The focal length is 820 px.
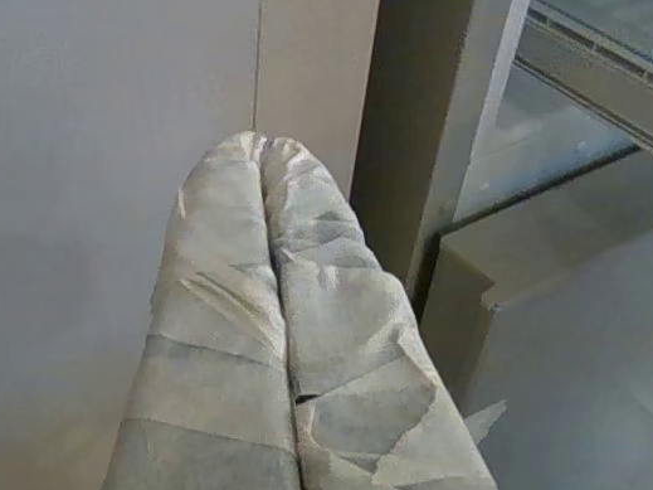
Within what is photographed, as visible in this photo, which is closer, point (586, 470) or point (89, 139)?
point (89, 139)

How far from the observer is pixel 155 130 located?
33.4 cm

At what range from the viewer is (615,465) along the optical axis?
864 mm

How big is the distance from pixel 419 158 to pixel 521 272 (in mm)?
86

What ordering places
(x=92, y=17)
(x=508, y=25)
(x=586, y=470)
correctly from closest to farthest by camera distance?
1. (x=92, y=17)
2. (x=508, y=25)
3. (x=586, y=470)

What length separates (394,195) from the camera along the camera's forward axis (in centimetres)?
50.8

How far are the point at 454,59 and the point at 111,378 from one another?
0.776 feet

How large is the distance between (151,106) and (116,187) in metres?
0.037

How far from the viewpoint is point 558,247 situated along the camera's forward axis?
1.684ft

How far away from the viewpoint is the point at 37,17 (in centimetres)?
26.7

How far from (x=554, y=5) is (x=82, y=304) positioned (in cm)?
31.7

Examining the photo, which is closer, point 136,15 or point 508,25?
point 136,15

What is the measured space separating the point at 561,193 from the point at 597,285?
0.059m

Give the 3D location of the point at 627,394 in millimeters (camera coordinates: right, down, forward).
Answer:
(235, 120, 733)

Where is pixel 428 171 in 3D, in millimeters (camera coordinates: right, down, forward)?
(53, -41, 484)

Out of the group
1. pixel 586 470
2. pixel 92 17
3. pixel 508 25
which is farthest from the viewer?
pixel 586 470

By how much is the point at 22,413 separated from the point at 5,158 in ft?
0.466

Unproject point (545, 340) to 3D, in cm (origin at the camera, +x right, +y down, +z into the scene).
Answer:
(12.8, 5.8, 54.5)

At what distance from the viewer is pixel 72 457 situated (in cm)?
42.1

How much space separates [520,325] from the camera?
506 millimetres

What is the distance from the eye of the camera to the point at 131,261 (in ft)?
1.208

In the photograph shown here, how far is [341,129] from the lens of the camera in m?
0.422
